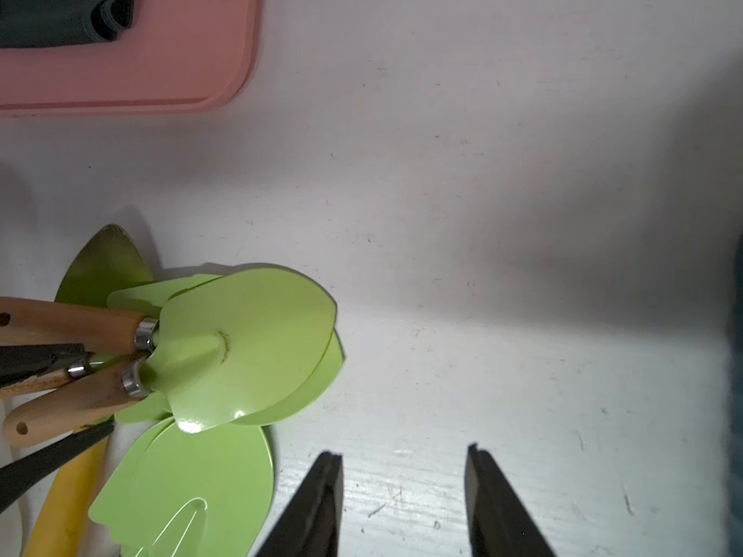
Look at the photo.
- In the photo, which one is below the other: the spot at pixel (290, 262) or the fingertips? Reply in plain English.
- In the photo, the fingertips are below the spot at pixel (290, 262).
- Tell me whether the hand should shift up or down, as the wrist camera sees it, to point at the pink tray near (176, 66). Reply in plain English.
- Up from the camera's view.
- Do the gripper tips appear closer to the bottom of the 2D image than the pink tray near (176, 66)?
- Yes.
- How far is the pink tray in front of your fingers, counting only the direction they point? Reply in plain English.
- Roughly 19.3 cm.
